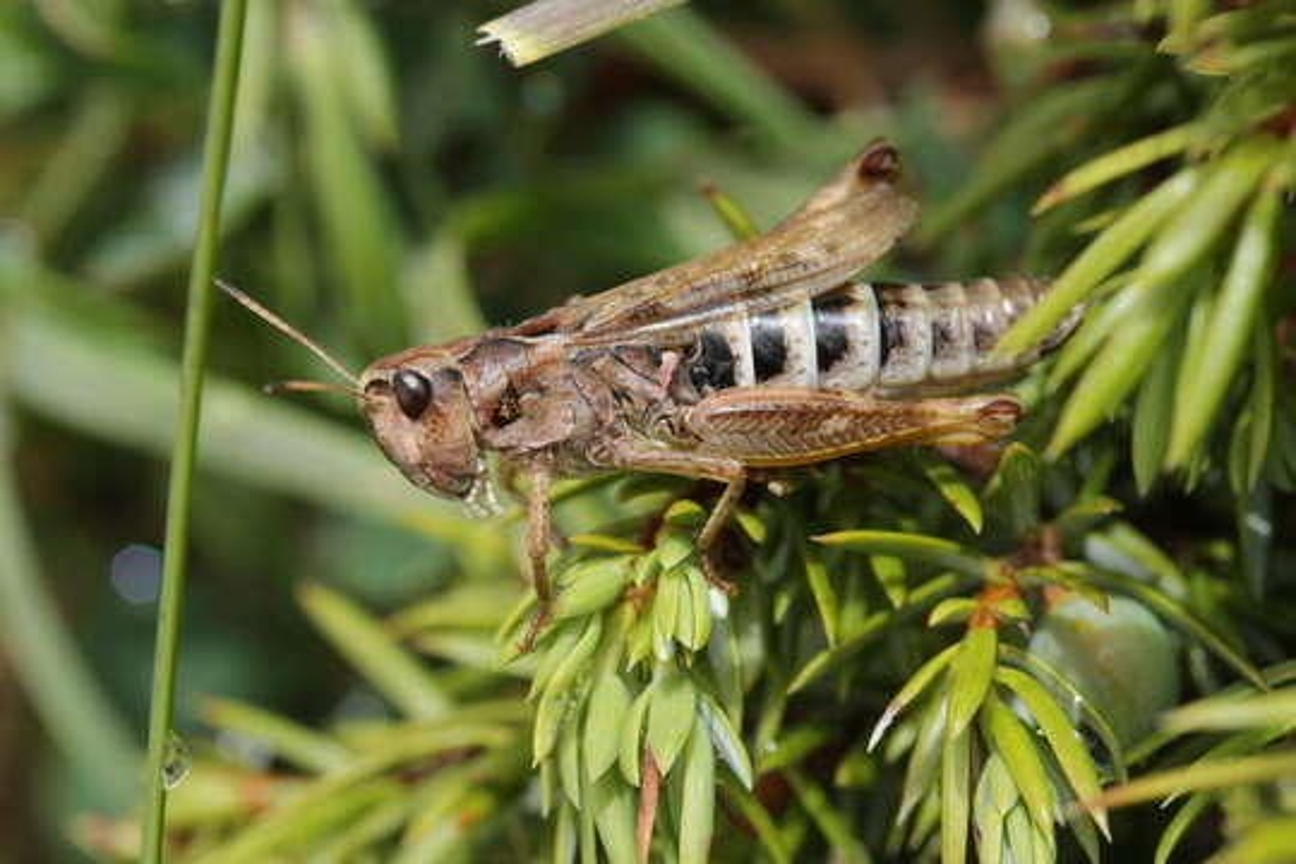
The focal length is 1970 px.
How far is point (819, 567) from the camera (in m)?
0.049
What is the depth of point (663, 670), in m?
0.048
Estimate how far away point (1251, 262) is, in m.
0.042
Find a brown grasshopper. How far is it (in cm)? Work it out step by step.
Location: (706, 366)
Opposite edges: (289, 387), (1074, 315)
Span in pixels = sqrt((1074 - 289)**2 + (387 - 315)**2) = 788 px
True span ~ 2.4 cm
Distance = focal length * true span / span in pixels = 1970 * 2.4 / 788 = 6.0 cm
